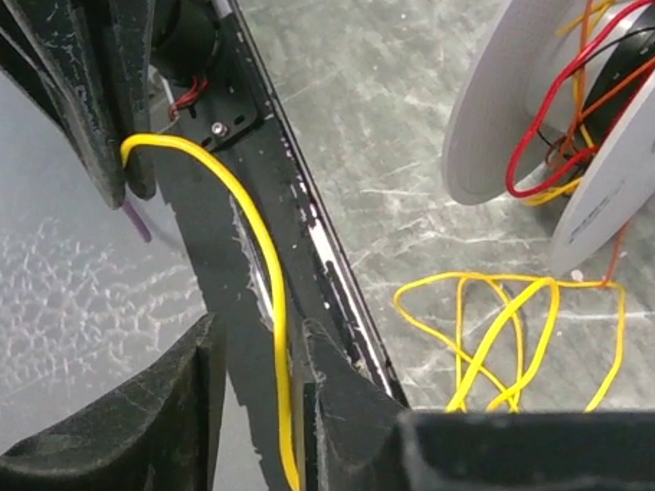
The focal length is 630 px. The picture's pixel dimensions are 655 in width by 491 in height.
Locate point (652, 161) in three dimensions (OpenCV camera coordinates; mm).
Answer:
(162, -42, 323)

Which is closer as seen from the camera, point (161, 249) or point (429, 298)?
point (429, 298)

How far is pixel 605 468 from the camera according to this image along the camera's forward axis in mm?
34

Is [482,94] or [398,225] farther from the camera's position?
[398,225]

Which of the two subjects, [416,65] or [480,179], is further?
[416,65]

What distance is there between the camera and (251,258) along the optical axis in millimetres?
495

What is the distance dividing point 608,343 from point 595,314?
1.9cm

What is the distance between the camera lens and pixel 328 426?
0.081m

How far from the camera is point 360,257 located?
46.4 centimetres

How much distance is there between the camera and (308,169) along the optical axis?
19.55 inches

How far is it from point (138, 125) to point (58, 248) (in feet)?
1.542

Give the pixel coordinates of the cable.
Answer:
(277, 308)

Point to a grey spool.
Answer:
(514, 78)

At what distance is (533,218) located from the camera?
16.55 inches

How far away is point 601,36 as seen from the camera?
280 millimetres

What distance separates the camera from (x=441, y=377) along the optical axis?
42.5 cm

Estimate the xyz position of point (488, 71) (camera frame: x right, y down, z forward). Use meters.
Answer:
(0.067, -0.073, 0.268)

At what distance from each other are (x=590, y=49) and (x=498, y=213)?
162 mm

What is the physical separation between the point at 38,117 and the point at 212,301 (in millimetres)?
307
